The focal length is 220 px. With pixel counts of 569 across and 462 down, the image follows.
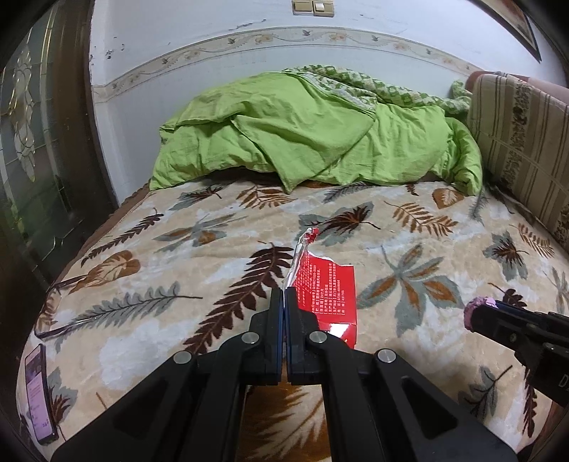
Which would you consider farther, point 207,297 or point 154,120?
point 154,120

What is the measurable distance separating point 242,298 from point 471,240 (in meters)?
0.404

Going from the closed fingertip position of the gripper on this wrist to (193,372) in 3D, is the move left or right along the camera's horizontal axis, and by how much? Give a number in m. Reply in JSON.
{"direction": "left", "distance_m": 0.032}

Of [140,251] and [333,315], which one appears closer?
[333,315]

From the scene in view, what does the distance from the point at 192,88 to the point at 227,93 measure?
0.331 metres

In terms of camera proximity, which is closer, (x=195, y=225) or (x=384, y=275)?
(x=384, y=275)

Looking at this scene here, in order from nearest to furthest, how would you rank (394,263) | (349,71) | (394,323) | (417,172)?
(394,323) < (394,263) < (417,172) < (349,71)

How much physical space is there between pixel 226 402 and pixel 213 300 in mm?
211

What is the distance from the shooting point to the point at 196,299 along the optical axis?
9.75 inches

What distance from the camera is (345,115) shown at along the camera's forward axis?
0.516 metres

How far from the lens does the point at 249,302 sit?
24.5 cm

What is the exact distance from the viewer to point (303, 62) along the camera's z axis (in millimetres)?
648

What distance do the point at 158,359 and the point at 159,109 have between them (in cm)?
95.2

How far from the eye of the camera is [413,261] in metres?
0.280

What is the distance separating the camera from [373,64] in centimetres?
64.1

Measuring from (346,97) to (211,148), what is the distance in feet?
1.306

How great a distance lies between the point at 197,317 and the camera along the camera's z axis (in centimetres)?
22.4

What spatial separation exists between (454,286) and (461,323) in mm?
64

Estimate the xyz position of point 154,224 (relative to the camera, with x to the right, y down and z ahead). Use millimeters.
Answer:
(-291, -28, 431)

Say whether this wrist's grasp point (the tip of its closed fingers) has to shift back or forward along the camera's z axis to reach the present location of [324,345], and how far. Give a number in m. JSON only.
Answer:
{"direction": "back", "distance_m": 0.056}

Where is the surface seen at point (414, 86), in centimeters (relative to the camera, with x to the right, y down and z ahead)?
(58.4, -67.6, 67.7)

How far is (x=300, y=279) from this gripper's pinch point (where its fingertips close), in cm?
3.8

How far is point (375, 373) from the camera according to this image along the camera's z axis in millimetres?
60

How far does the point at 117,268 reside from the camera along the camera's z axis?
1.001 feet

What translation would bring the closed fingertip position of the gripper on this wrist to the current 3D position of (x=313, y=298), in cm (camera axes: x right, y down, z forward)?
(2.2, 1.1, 2.9)

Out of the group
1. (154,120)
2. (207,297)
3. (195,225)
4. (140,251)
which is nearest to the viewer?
(207,297)

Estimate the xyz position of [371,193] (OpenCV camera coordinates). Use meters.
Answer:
(0.207, -0.104, 0.486)
